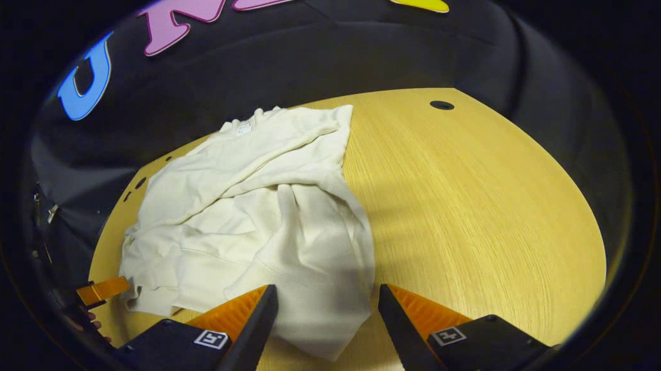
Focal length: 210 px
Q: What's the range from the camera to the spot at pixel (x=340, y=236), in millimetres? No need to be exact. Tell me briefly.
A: Maybe 176 millimetres.
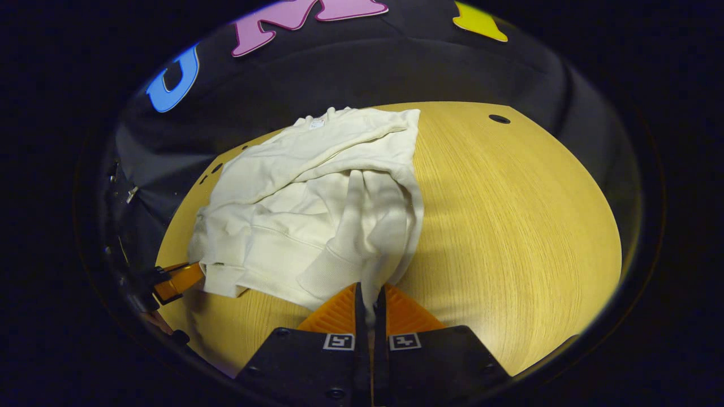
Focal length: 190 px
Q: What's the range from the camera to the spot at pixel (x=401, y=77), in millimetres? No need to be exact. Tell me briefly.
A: Maybe 336 millimetres.
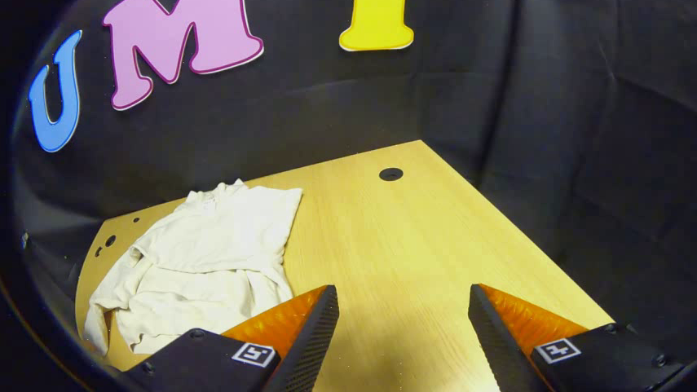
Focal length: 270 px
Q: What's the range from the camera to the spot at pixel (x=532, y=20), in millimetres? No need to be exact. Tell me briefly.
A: Maybe 352 millimetres.
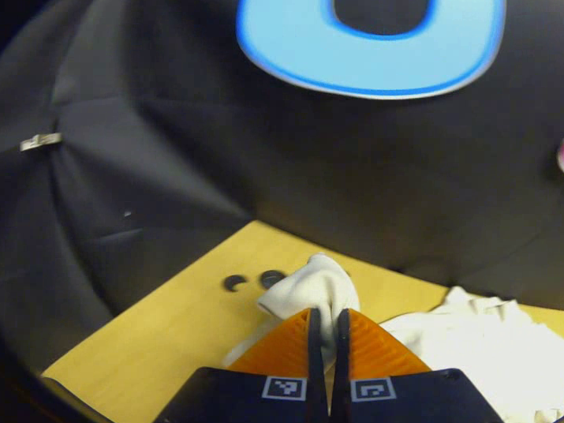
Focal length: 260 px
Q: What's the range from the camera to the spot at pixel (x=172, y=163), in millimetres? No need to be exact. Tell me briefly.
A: Maybe 496 millimetres.
